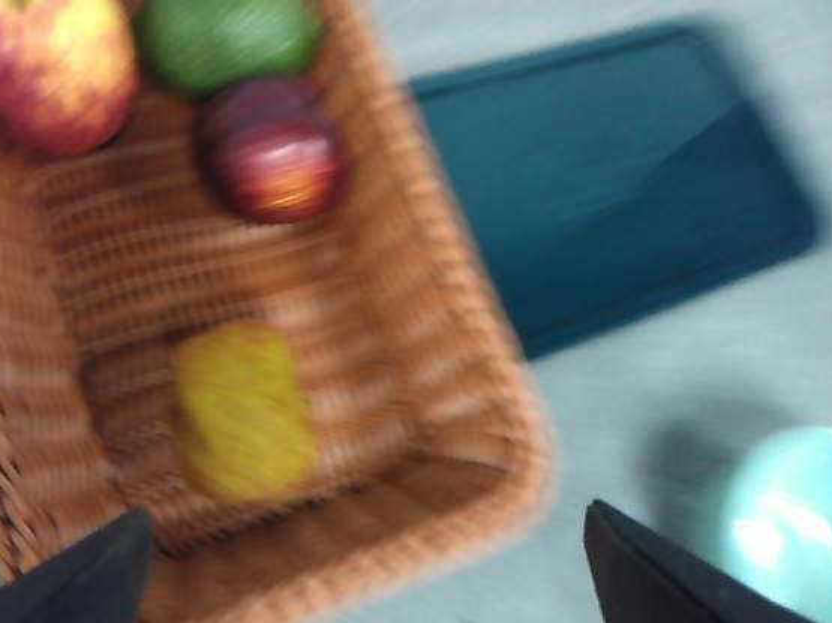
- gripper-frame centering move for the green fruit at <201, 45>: 0.071 meters to the left; 0.094 meters up.
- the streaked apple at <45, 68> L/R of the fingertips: Left.
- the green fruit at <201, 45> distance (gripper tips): 0.238 meters.
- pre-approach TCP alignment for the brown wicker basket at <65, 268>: 0.134 meters to the left; 0.004 meters up.
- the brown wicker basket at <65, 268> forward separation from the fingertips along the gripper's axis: 0.187 meters.
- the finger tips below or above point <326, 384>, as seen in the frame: Below.
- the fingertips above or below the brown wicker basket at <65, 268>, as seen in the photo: Below.
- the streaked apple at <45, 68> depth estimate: 0.251 meters.
